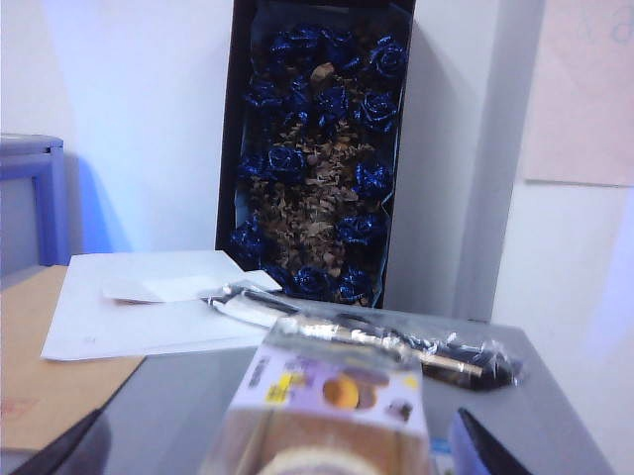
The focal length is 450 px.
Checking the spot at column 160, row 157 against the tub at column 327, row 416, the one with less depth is the tub at column 327, row 416.
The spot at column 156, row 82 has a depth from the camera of 66.1 cm.
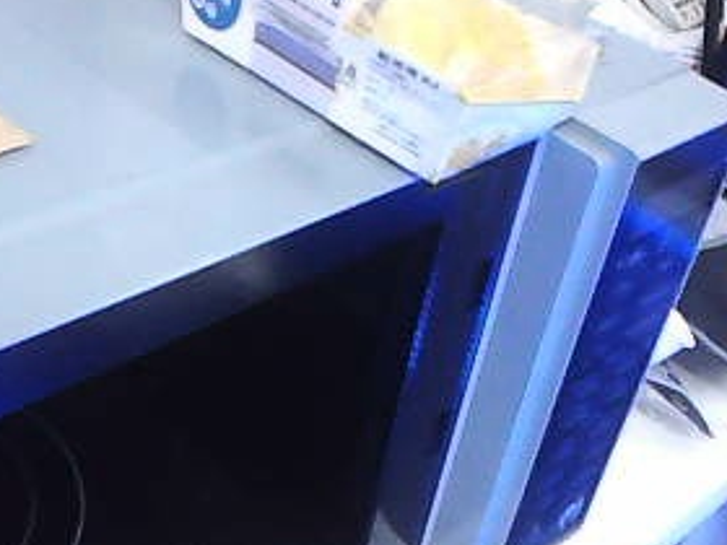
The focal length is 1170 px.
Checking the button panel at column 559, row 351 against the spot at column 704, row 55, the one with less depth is the button panel at column 559, row 351.
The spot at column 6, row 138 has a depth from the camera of 34.2 cm.
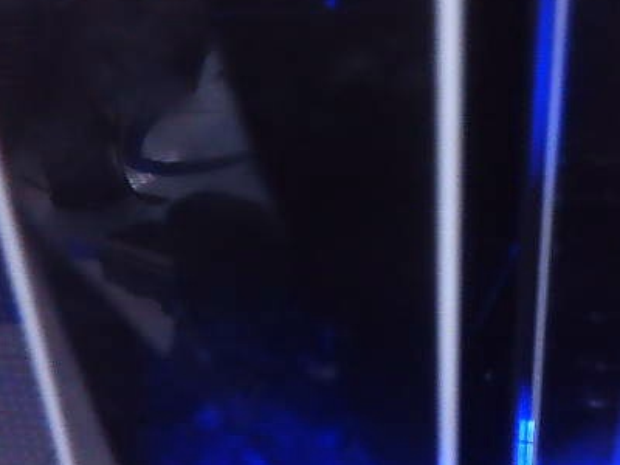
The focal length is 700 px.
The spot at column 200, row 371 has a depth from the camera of 6.2 cm.
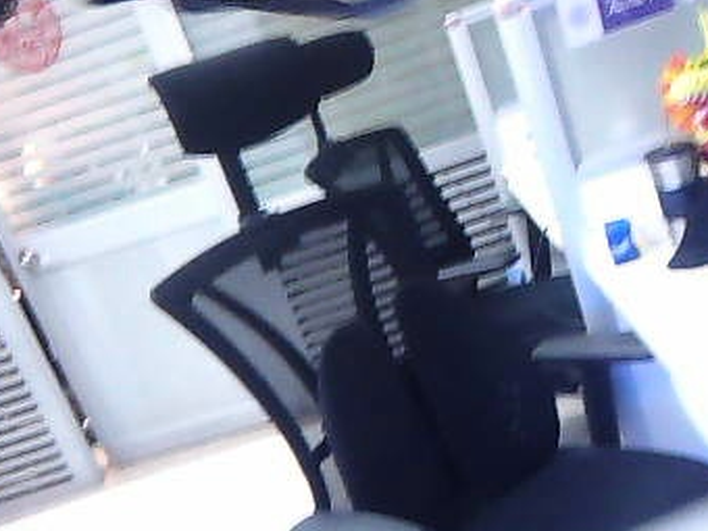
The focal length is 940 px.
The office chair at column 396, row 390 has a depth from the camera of 146.4 cm.
